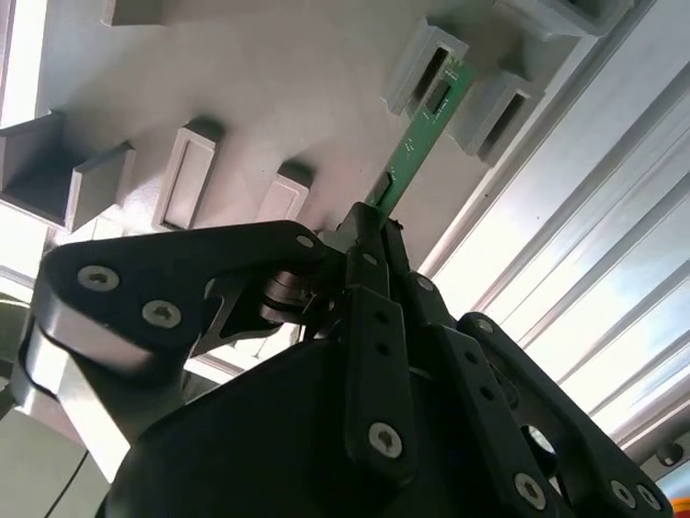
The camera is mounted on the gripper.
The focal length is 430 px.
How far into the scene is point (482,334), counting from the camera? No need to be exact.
12 centimeters
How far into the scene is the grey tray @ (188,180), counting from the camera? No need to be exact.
20 centimeters
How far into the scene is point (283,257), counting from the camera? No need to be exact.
11 centimeters
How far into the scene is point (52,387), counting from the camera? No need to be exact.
7 centimeters
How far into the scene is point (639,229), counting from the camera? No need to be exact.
22 centimeters
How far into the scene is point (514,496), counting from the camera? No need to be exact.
6 centimeters
